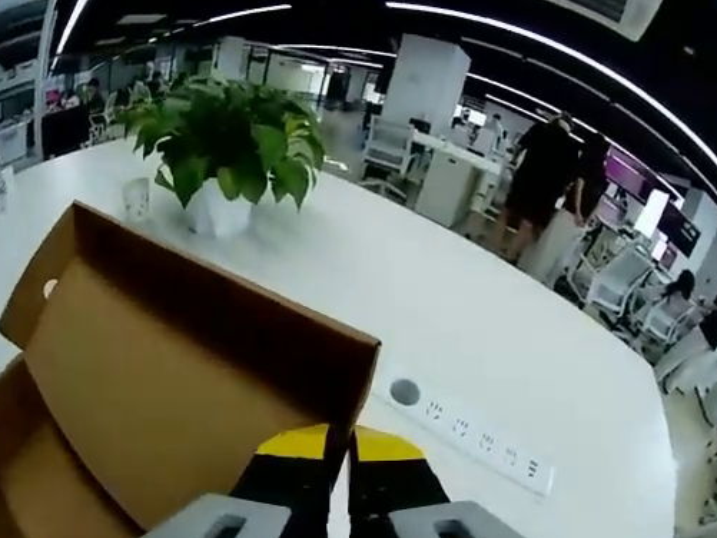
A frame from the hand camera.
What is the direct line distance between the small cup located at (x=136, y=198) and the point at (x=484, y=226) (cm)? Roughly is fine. About 288 centimeters
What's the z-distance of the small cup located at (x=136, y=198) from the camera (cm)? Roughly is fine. About 49 centimeters
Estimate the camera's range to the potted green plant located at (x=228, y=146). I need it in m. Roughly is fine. About 0.41 meters
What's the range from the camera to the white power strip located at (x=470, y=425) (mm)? About 334 millimeters
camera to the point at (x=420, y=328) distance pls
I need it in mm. About 469 millimeters
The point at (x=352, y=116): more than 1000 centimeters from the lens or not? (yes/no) No
